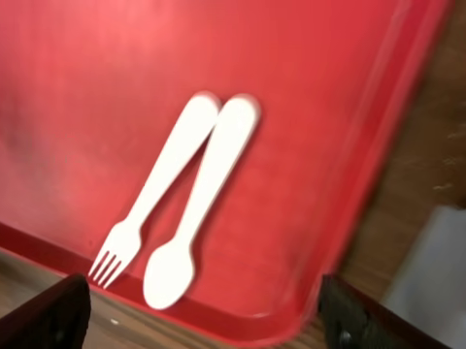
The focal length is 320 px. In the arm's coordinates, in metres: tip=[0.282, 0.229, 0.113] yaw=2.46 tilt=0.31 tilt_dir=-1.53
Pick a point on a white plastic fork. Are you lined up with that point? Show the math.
White plastic fork: pixel (194, 124)
Spot straight below the gripper: (243, 190)
Offset right in the image ≈ -0.032 m
Offset up in the image ≈ 0.044 m
Image right, in the arm's axes = (cos(yaw), sin(yaw)) = (cos(2.46), sin(2.46)) = (-0.777, 0.630)
Image up, in the arm's axes = (-sin(yaw), cos(yaw)) = (-0.630, -0.777)
Move = offset right × image right + offset up × image up = -0.032 × (-0.777, 0.630) + 0.044 × (-0.630, -0.777) = (-0.003, -0.054) m
Goal = tip + move = (0.282, 0.229) + (-0.003, -0.054) = (0.279, 0.175) m
Distance to move = √((-0.003)² + (-0.054)²) = 0.054 m
Lined up (within 0.02 m)? 0.054 ≥ 0.02, so no
